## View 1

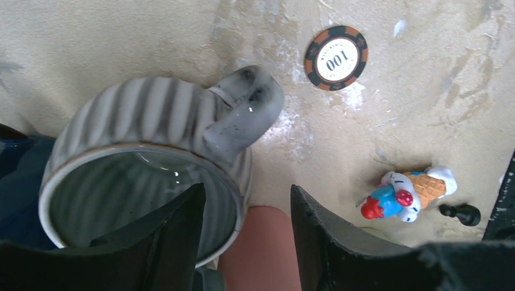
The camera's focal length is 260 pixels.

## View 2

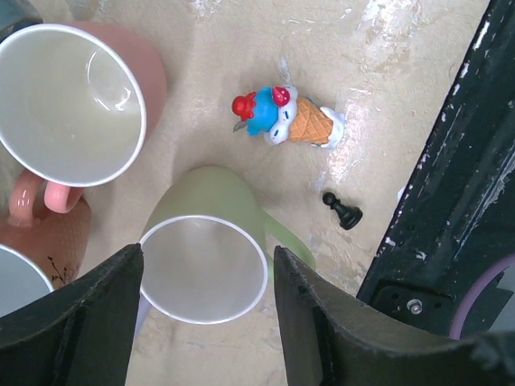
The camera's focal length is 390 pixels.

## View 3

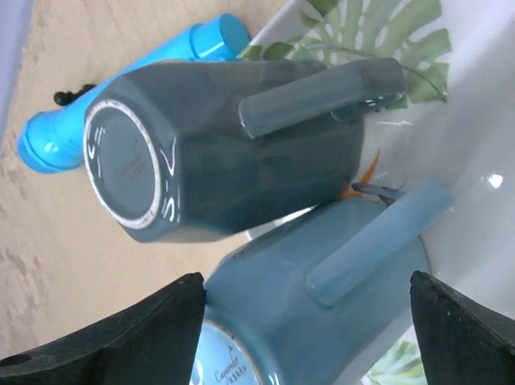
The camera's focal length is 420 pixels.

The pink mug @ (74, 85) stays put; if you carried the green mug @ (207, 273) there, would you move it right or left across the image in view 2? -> left
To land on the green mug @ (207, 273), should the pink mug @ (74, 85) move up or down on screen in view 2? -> down
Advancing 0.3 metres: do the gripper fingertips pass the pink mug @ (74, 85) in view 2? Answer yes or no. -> yes
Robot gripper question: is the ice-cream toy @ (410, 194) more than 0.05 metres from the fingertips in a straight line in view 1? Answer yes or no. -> yes
